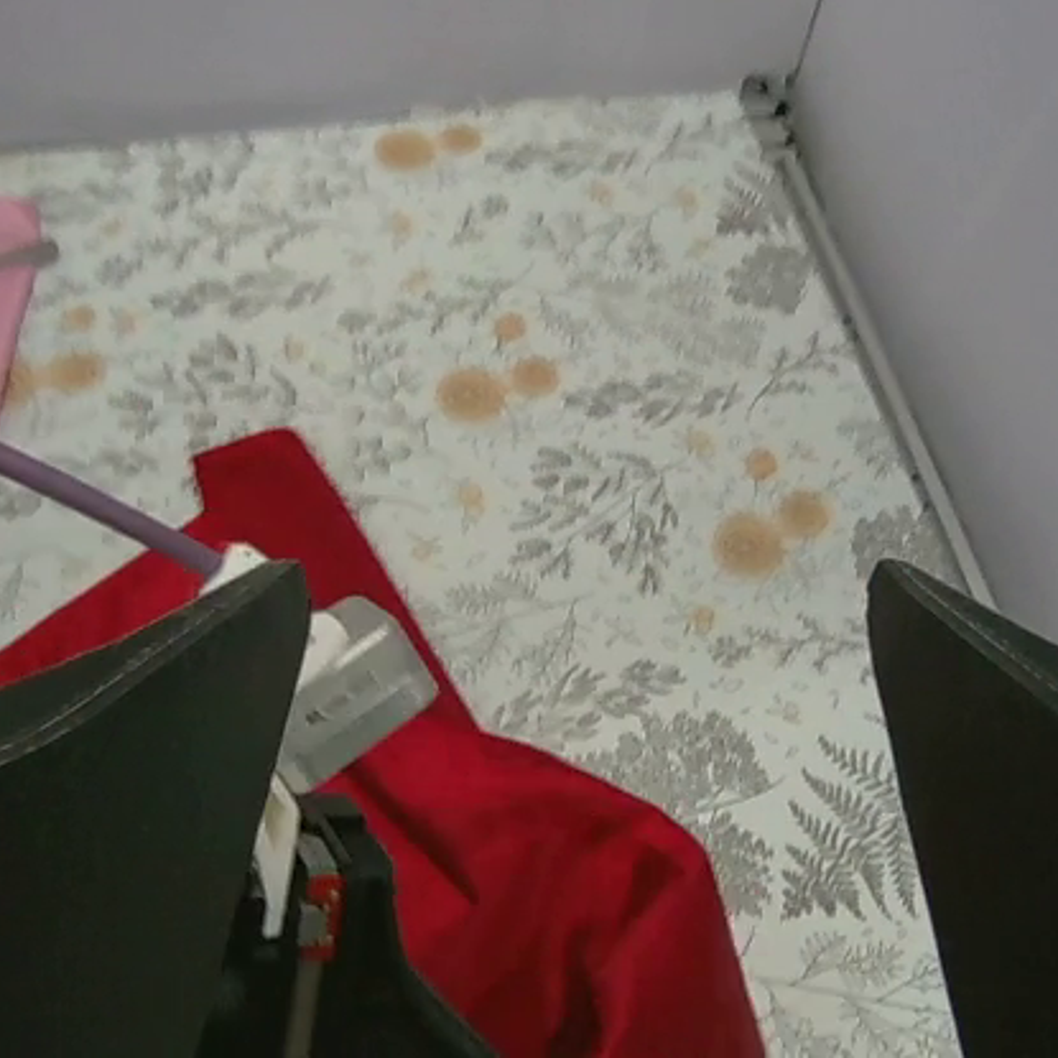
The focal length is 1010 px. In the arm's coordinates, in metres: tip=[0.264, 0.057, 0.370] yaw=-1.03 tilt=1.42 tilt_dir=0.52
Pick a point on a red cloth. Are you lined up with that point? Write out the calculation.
Red cloth: at (559, 911)
Going straight down, the gripper lands at: (514, 894)
Gap right in the picture ≈ 0.020 m
Gap up in the picture ≈ -0.006 m
Picture right, in the arm's axes = (cos(yaw), sin(yaw)) = (cos(-1.03), sin(-1.03)) = (0.515, -0.857)
Picture up, in the arm's axes = (-sin(yaw), cos(yaw)) = (0.857, 0.515)
Move = gap right × picture right + gap up × picture up = 0.020 × (0.515, -0.857) + (-0.006) × (0.857, 0.515) = (0.005, -0.020) m
Goal = tip + move = (0.264, 0.057) + (0.005, -0.020) = (0.269, 0.037) m
Length of the move = √(0.005² + (-0.020)²) = 0.021 m
Lined up (within 0.02 m)? 0.021 ≥ 0.02, so no
